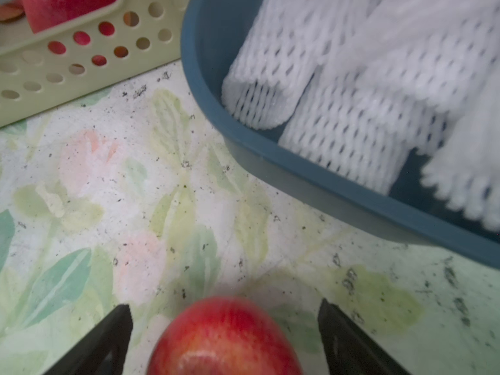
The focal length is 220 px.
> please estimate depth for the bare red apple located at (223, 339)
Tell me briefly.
The distance between the lens and the bare red apple located at (223, 339) is 7.9 centimetres.
